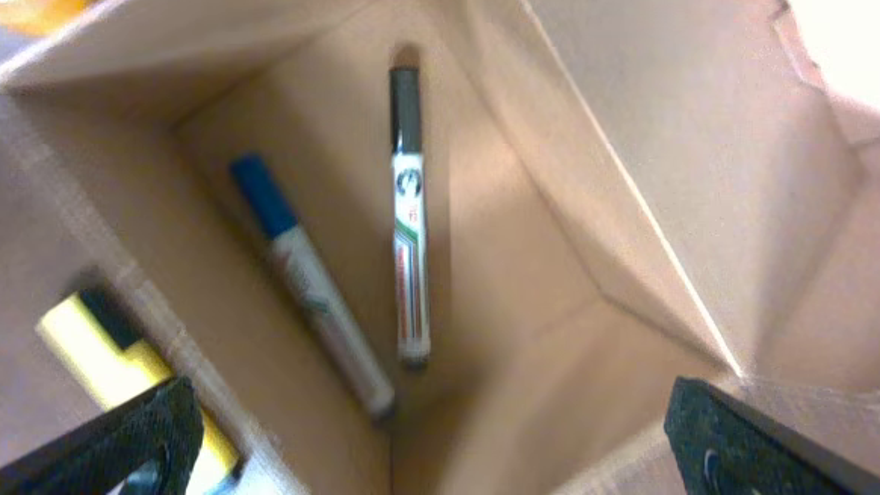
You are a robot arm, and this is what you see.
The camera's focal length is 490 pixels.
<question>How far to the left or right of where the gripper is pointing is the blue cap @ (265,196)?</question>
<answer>Maybe 3.1 in to the left.</answer>
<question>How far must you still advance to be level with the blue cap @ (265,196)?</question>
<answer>About 5.1 in.</answer>
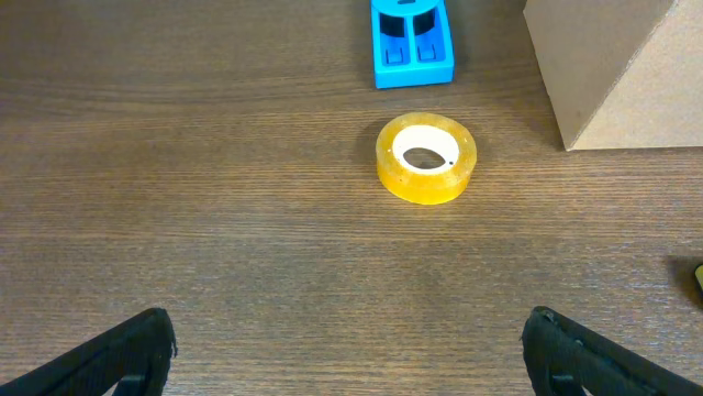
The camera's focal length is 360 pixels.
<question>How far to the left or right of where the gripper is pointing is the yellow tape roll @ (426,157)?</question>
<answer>Maybe 1.8 in to the right.</answer>
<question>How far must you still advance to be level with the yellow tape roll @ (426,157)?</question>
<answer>About 5.5 in.</answer>
